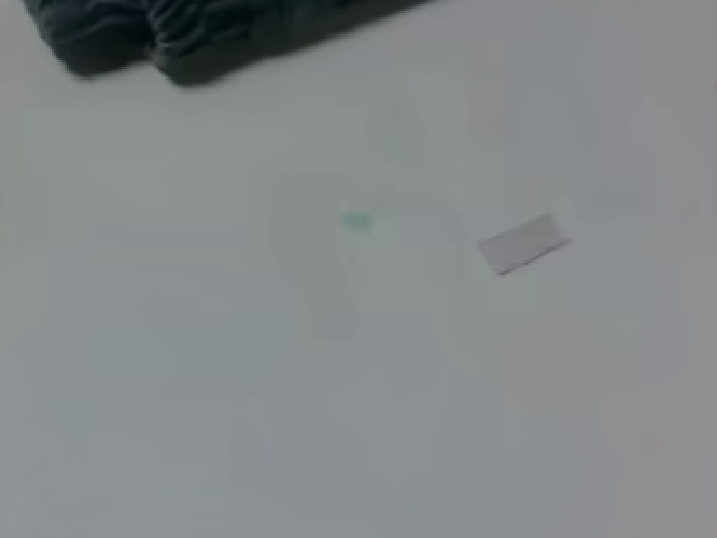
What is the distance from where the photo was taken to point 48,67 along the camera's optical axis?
1.382ft

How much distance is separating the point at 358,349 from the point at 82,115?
117 millimetres

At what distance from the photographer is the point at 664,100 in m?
0.456

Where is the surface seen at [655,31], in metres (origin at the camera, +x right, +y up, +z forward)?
(0.102, 0.083, 0.470)

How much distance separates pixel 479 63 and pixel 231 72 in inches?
3.33

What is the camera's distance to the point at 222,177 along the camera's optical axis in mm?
412

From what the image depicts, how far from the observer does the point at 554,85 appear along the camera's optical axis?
1.480 ft

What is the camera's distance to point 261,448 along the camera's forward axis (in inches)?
14.53

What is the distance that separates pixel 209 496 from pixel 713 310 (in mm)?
167

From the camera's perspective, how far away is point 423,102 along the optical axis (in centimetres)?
43.9

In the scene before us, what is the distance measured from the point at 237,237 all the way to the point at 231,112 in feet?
0.154

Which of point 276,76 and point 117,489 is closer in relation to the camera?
point 117,489

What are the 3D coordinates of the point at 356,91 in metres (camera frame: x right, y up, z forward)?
(-0.001, 0.059, 0.437)

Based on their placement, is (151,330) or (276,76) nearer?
(151,330)

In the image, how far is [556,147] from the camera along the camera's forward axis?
1.439ft

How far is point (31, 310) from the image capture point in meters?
0.378

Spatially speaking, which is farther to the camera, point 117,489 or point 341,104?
point 341,104

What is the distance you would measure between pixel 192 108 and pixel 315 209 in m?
0.054

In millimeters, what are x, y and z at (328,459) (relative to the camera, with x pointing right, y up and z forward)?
(-9, -54, 371)

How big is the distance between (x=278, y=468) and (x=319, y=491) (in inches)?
0.52

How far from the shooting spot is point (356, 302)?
15.65 inches
